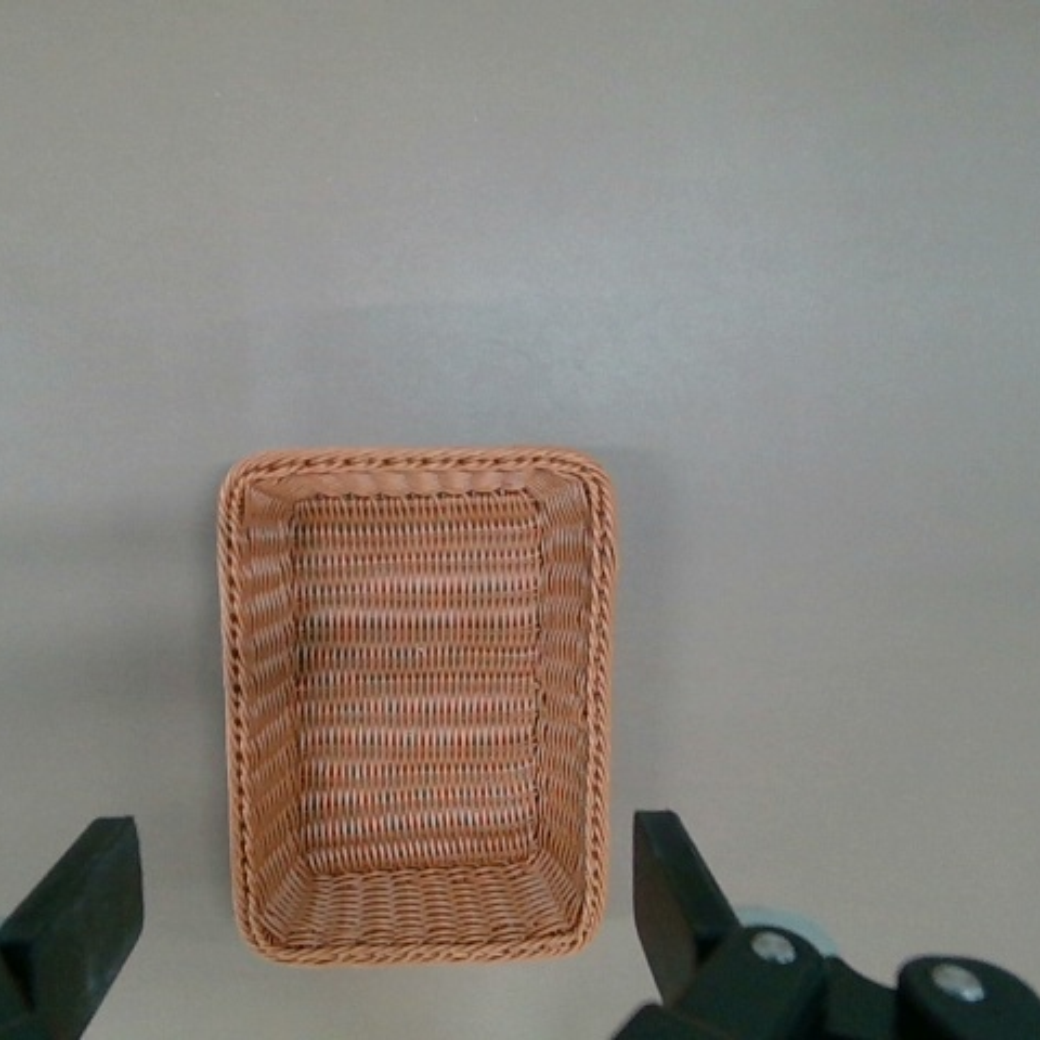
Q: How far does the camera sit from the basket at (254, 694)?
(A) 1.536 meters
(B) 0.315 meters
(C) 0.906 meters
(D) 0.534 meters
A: D
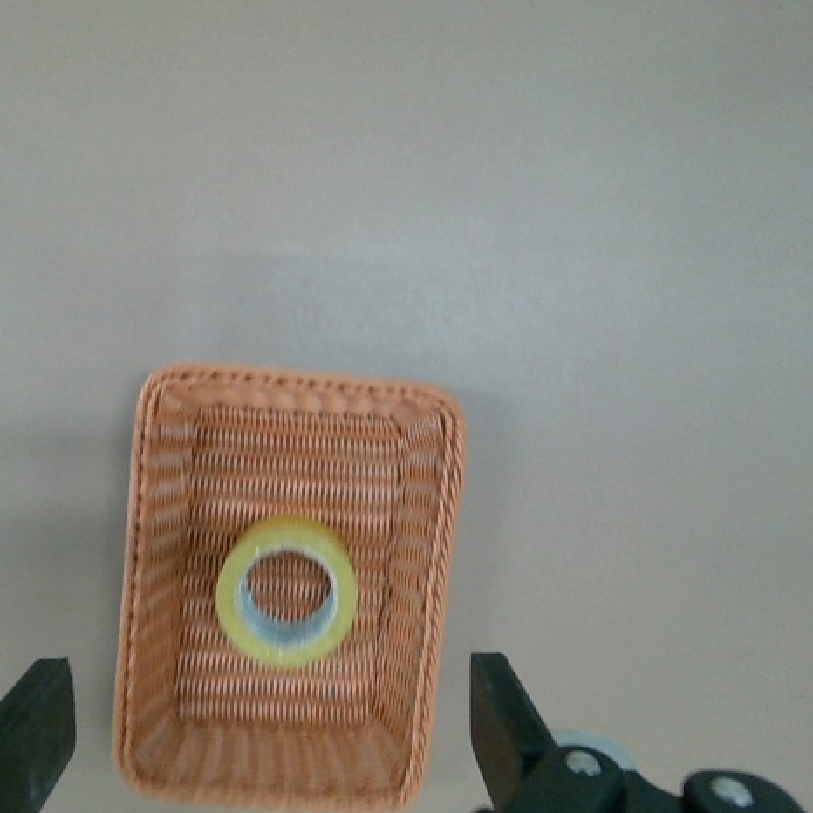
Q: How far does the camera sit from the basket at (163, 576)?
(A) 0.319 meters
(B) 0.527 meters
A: B
